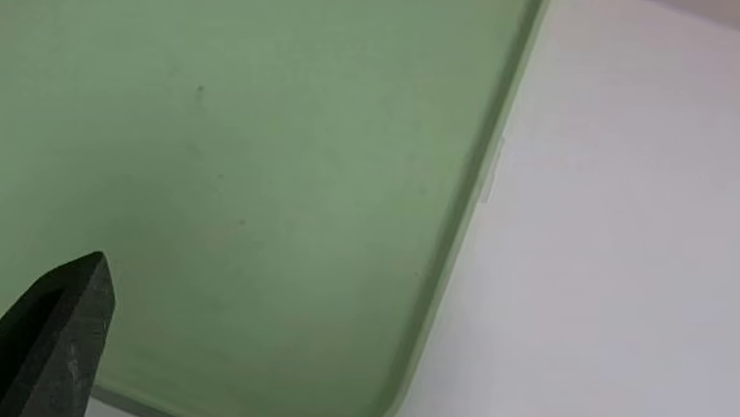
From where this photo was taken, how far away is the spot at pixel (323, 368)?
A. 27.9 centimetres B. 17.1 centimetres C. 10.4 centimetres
A.
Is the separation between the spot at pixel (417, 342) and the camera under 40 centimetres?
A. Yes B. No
A.
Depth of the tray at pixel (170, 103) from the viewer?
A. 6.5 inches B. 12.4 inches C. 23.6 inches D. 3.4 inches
B.
